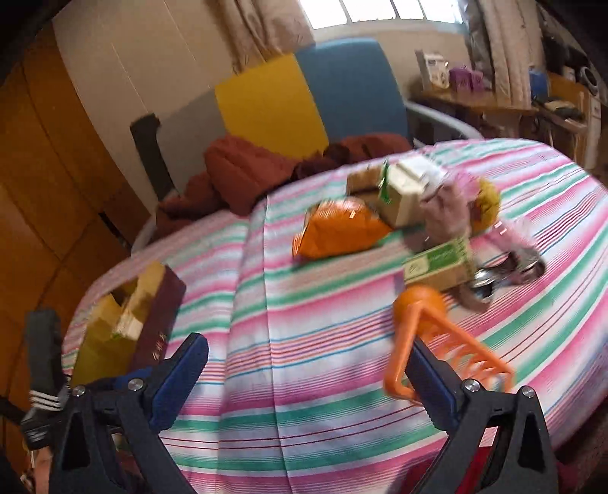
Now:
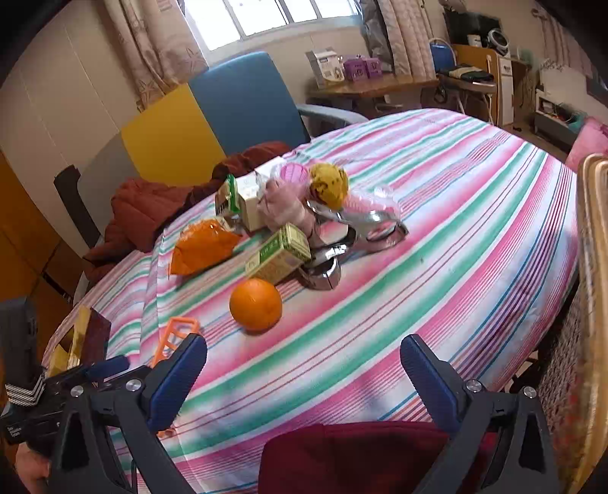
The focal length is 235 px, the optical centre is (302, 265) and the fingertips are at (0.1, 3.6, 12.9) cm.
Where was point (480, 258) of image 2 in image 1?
[588, 312]
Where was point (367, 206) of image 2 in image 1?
[509, 234]
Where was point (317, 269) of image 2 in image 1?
[474, 289]
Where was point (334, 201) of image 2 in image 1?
[488, 221]
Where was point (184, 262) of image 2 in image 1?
[316, 242]
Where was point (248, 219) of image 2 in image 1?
[398, 213]
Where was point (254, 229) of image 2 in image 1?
[398, 225]
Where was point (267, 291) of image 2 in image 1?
[437, 302]
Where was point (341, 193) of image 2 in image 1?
[495, 215]
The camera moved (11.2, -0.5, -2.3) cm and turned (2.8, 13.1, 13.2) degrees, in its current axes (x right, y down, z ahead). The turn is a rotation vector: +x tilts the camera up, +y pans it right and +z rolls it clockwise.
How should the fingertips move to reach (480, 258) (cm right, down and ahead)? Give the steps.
Match in image 1: (588, 312)
Lens distortion: too large to triangulate
Estimated depth ~ 19.2 cm
Right of the camera ~ 18.4 cm
Down from the camera ~ -0.7 cm
From the fingertips = (right, down, depth) - fingertips = (18.4, -0.7, 19.2) - (0.1, 3.6, 12.9) = (18.3, -4.3, 6.3) cm
If I closed now, would that point be between the fingertips? no
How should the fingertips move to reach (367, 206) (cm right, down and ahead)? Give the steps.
Match in image 1: (509, 234)
Lens distortion: too large to triangulate
Estimated depth ~ 25.9 cm
Right of the camera ~ 7.5 cm
Down from the camera ~ -6.8 cm
From the fingertips = (right, down, depth) - fingertips = (7.5, -6.8, 25.9) - (0.1, 3.6, 12.9) = (7.4, -10.4, 13.0) cm
If I closed now, would that point be between the fingertips? no
